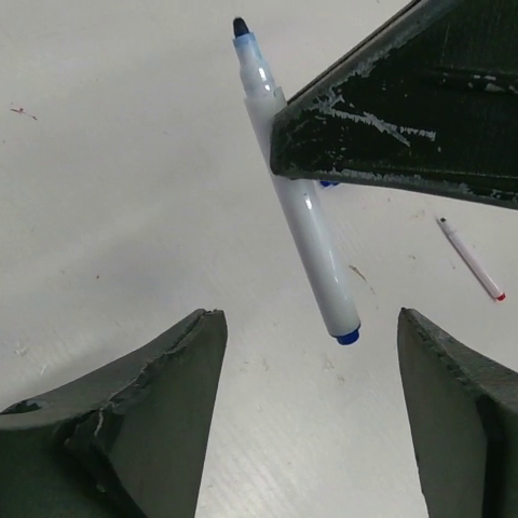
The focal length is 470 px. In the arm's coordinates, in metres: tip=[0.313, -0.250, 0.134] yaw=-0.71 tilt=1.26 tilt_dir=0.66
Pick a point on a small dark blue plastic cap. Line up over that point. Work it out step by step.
Small dark blue plastic cap: at (350, 337)
Where the gripper would land: (195, 359)
Offset right in the picture ≈ -0.003 m
Offset up in the picture ≈ -0.009 m, ignoring height (the point only appears above the landing spot because of the viewpoint)
Picture right, in the arm's axes = (cos(yaw), sin(yaw)) = (cos(-0.71), sin(-0.71)) = (0.758, -0.652)
Picture up, in the arm's axes = (-sin(yaw), cos(yaw)) = (0.652, 0.758)
Move = offset right × picture right + offset up × picture up = -0.003 × (0.758, -0.652) + (-0.009) × (0.652, 0.758) = (-0.008, -0.005) m
Target = tip + move = (0.313, -0.250) + (-0.008, -0.005) = (0.305, -0.255) m
Length of the move = √((-0.008)² + (-0.005)²) = 0.009 m
Already lined up (within 0.02 m)? 0.009 < 0.02, so yes
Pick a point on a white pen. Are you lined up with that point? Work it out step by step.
White pen: at (449, 231)
Where the gripper would land: (195, 359)
Offset right in the picture ≈ 0.199 m
Offset up in the picture ≈ 0.114 m
Picture right, in the arm's axes = (cos(yaw), sin(yaw)) = (cos(-0.71), sin(-0.71)) = (0.758, -0.652)
Picture up, in the arm's axes = (-sin(yaw), cos(yaw)) = (0.652, 0.758)
Move = offset right × picture right + offset up × picture up = 0.199 × (0.758, -0.652) + 0.114 × (0.652, 0.758) = (0.225, -0.043) m
Target = tip + move = (0.313, -0.250) + (0.225, -0.043) = (0.538, -0.293) m
Length of the move = √(0.225² + (-0.043)²) = 0.229 m
Lined up (within 0.02 m)? 0.229 ≥ 0.02, so no
